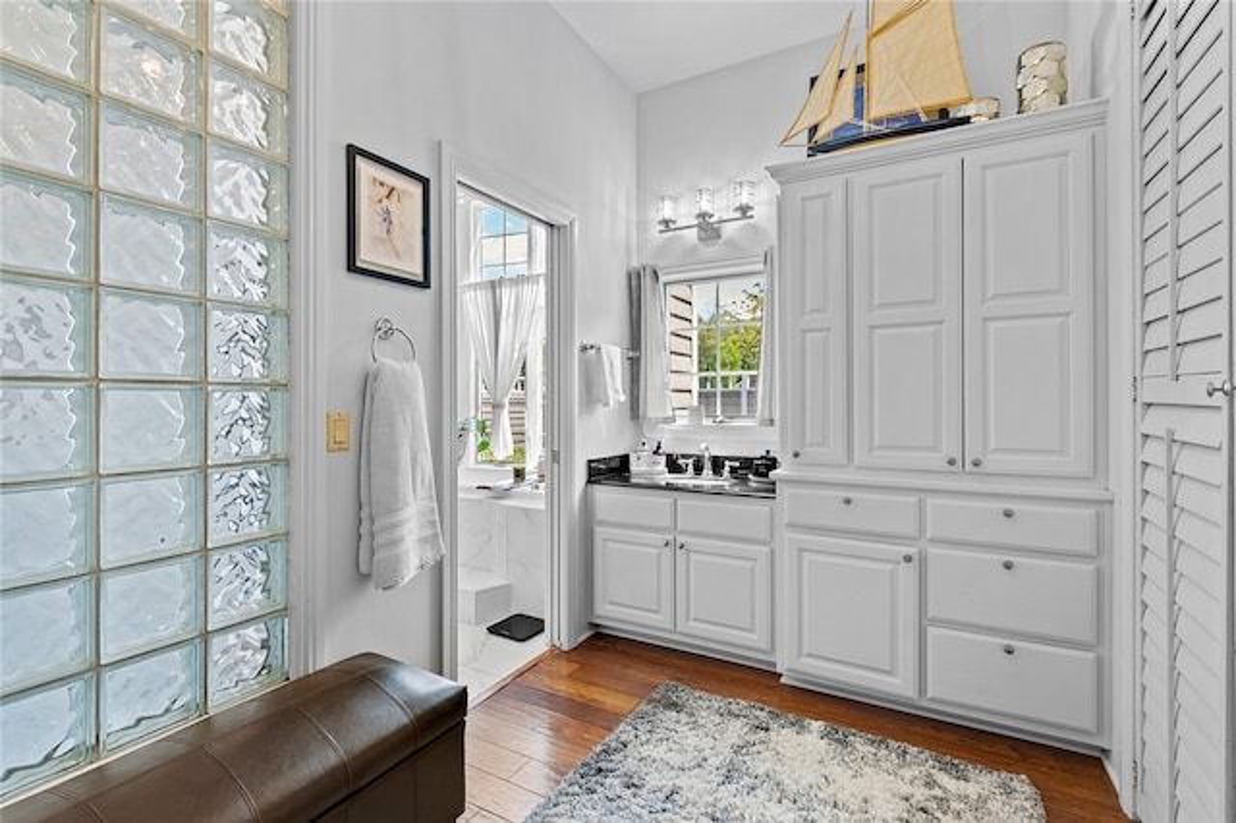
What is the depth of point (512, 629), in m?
3.35
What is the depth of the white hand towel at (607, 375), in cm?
316.6
